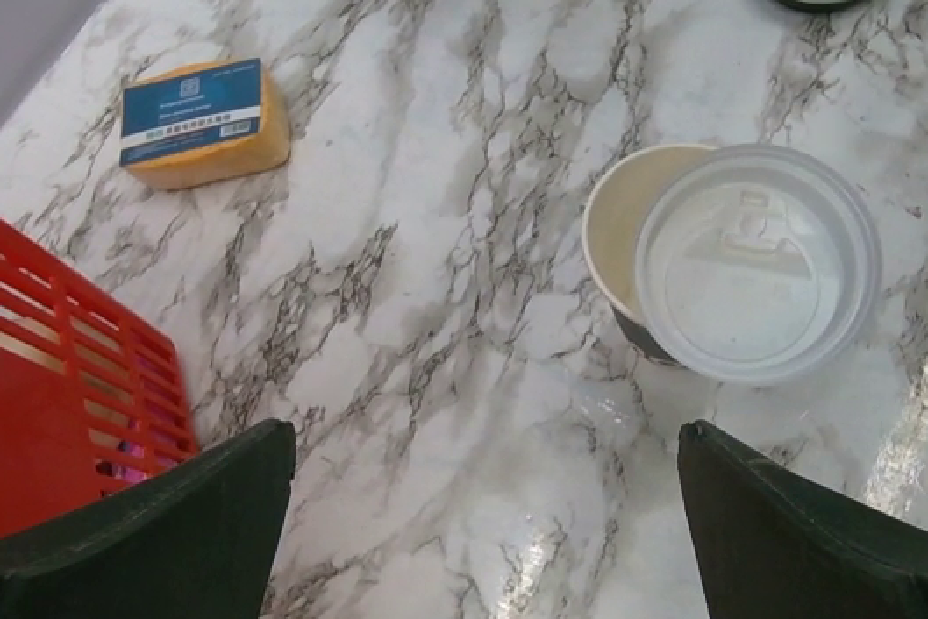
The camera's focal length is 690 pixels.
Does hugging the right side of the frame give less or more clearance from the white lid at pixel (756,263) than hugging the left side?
Less.

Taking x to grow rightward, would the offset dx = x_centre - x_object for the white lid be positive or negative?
Negative.

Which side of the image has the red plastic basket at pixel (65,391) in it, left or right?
Left.

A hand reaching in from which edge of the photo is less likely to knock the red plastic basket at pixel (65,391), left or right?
Right.

